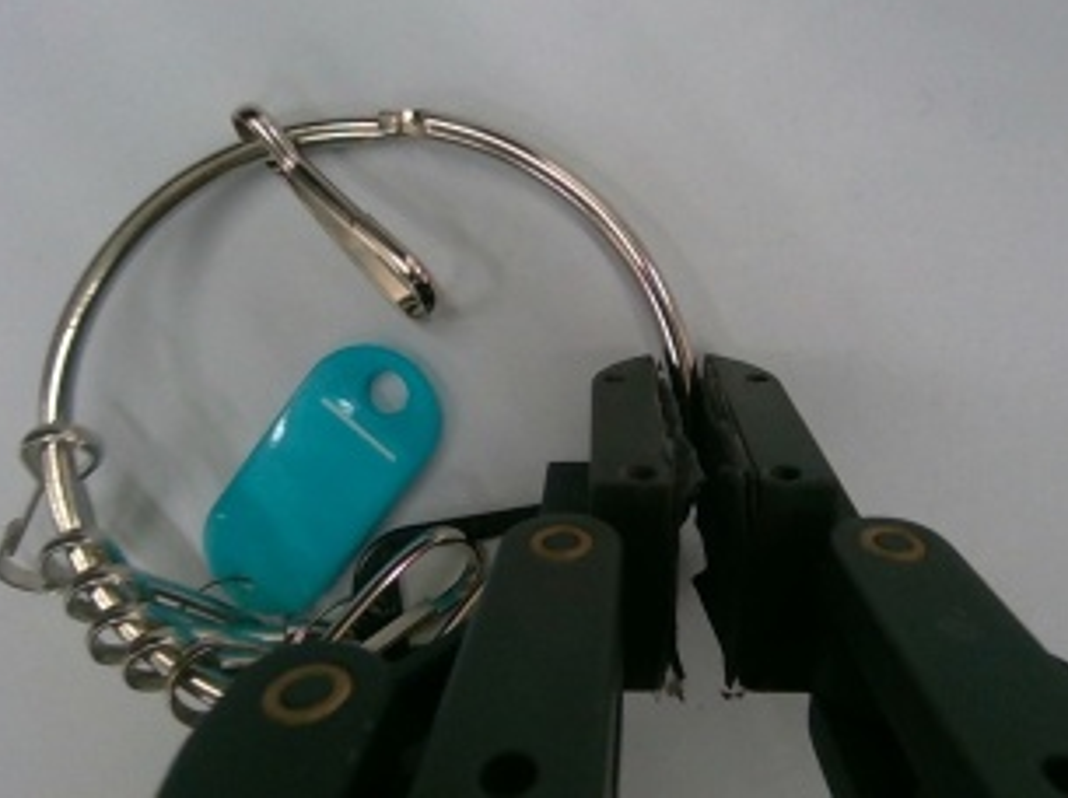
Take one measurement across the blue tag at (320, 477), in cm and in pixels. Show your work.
Real size ~ 2.2 cm
Edge pixels: (262, 434), (380, 522)
Apparent size = sqrt((380 - 262)**2 + (522 - 434)**2) = 147 px
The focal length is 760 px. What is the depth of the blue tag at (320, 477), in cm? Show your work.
Distance from the camera = focal length * real size / apparent size = 760 * 2.2 / 147 = 11.4 cm
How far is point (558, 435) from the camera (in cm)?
11.4
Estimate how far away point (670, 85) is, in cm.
10.5
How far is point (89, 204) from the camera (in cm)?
11.5
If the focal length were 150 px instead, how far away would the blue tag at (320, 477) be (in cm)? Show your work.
Distance from the camera = focal length * real size / apparent size = 150 * 2.2 / 147 = 2.2 cm
